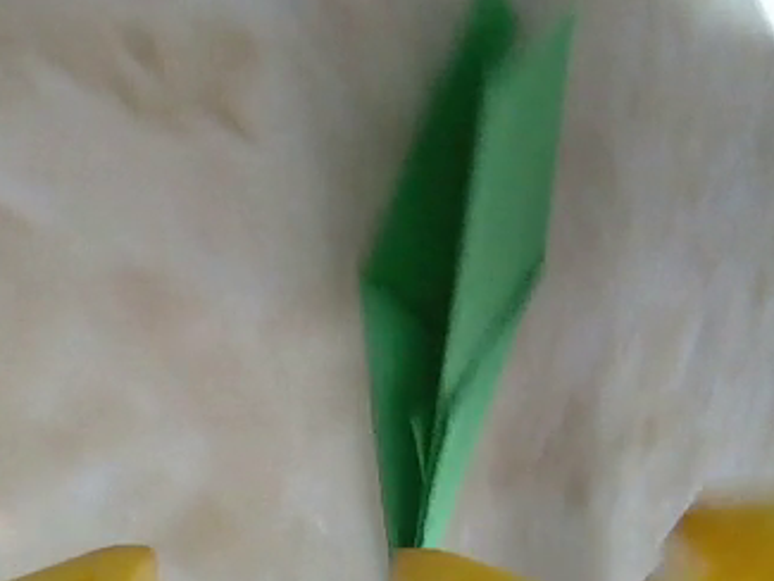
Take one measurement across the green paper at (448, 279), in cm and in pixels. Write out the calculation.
Physical span ~ 13.9 cm
Edge pixels: (379, 468), (536, 41)
Apparent span = sqrt((536 - 379)**2 + (468 - 41)**2) = 455 px
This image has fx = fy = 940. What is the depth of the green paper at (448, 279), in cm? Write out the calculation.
Distance from the camera = focal length * physical span / apparent span = 940 * 13.9 / 455 = 28.7 cm
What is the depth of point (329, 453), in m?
0.273
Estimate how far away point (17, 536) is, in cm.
20.1
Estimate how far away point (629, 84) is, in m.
0.356
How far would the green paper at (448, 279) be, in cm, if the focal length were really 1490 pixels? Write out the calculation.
Distance from the camera = focal length * physical span / apparent span = 1490 * 13.9 / 455 = 45.5 cm
